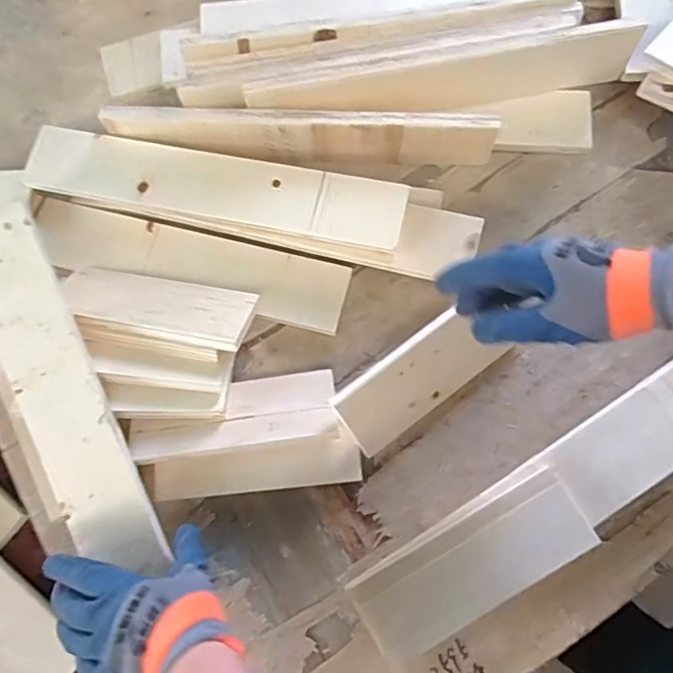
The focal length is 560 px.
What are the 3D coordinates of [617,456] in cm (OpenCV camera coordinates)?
(24.6, 10.4, 49.2)

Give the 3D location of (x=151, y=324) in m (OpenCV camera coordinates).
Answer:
(-0.174, -0.012, 0.529)

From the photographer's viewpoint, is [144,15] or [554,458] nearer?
[554,458]

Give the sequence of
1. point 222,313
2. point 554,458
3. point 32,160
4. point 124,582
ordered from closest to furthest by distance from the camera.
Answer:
point 124,582
point 554,458
point 222,313
point 32,160

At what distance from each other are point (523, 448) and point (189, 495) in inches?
12.69

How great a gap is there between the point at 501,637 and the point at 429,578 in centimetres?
10.6

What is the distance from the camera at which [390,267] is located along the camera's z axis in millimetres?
569

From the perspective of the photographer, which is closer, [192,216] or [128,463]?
[128,463]

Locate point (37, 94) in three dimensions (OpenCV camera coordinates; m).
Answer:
(-0.364, -0.294, 0.687)

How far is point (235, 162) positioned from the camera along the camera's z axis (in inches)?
23.14

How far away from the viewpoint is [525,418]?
21.50 inches

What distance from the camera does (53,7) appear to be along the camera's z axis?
727 millimetres

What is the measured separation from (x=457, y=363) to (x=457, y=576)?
185mm

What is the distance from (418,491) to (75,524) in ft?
1.022

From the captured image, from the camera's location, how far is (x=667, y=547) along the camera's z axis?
20.24 inches

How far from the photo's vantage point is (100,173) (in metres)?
0.593

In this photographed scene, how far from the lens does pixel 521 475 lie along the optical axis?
1.616ft

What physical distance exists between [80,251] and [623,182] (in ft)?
1.921

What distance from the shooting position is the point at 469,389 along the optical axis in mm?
550

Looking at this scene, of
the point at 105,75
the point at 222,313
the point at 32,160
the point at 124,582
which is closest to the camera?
the point at 124,582

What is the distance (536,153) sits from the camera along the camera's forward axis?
61.4cm

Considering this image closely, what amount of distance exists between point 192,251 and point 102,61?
28.5cm

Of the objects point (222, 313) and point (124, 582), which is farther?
point (222, 313)
